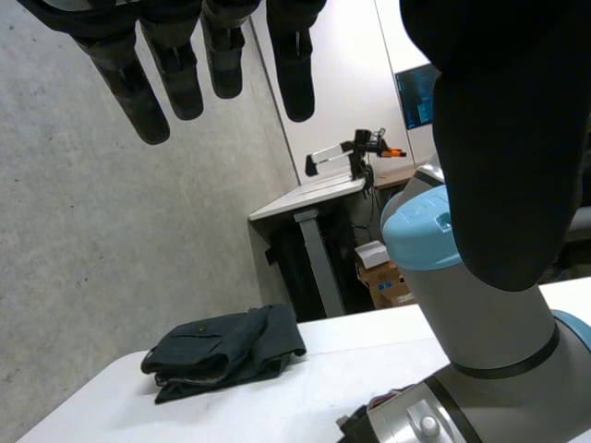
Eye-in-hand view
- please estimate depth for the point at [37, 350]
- Approx. 71.0cm.
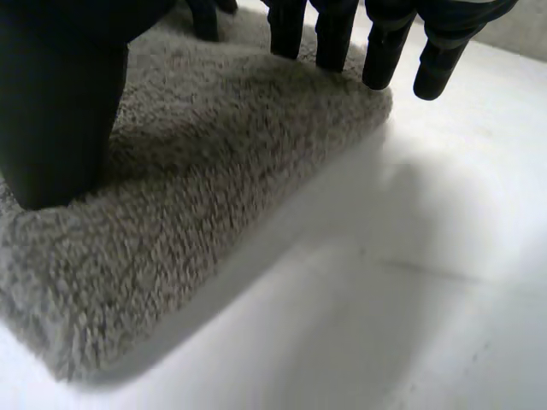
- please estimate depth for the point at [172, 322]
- Approx. 11.8cm.
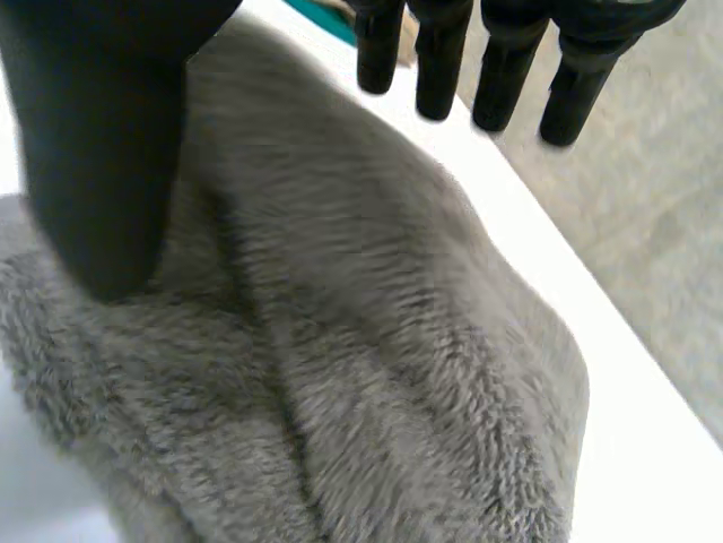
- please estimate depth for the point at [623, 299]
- Approx. 58.2cm.
